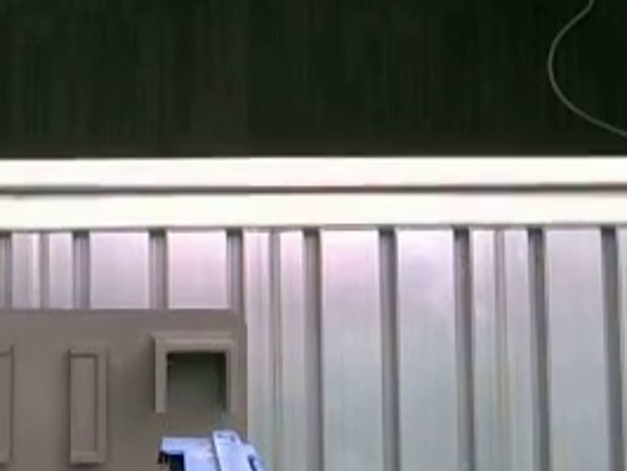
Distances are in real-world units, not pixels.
Input: How far from the point at 451,100 is the point at 116,34?
Output: 0.49m
Input: Depth of the point at 460,10 from the viewer?
Output: 1.40m
Input: Distance of the point at 116,64 from the lens?
Output: 1.30m
Input: Estimate depth: the point at 540,57.
Output: 1.42m
Input: In the actual world, the point at 625,147 is how far from the point at 460,10?
Output: 0.31m
